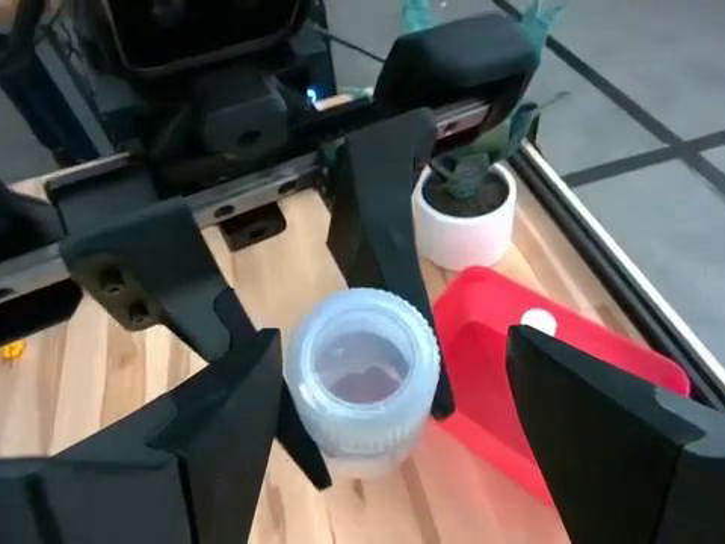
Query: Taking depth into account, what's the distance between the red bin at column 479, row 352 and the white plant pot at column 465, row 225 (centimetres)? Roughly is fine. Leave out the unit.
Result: 12
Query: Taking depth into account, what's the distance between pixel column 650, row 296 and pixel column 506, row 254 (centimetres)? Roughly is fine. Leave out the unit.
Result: 14
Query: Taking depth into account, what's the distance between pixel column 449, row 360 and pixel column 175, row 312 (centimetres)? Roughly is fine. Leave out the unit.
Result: 36
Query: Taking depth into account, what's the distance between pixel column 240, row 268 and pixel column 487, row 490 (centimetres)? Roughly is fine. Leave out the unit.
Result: 34
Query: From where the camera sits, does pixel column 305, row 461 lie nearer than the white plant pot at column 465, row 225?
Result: Yep
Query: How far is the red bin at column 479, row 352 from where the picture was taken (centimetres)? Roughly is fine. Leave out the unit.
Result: 45
